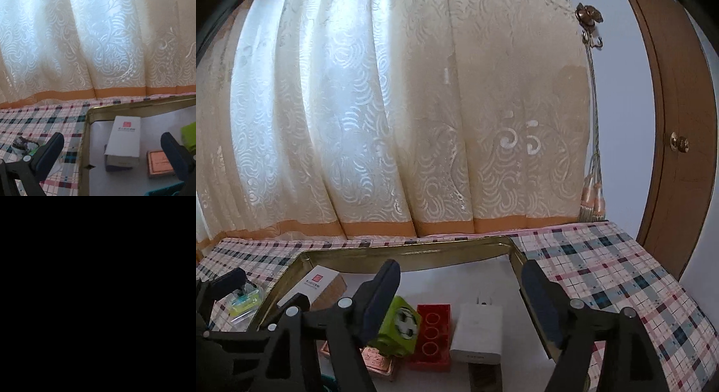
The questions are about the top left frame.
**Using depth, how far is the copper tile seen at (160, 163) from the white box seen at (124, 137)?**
Approx. 6.4 cm.

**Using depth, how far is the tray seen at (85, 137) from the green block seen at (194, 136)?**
Approx. 15.8 cm.

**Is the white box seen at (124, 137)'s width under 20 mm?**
No.

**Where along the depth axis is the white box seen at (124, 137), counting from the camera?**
Approx. 14.5 cm.

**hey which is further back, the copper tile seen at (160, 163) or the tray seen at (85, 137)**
The tray.

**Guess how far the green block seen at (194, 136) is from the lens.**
Approx. 12.4 cm.

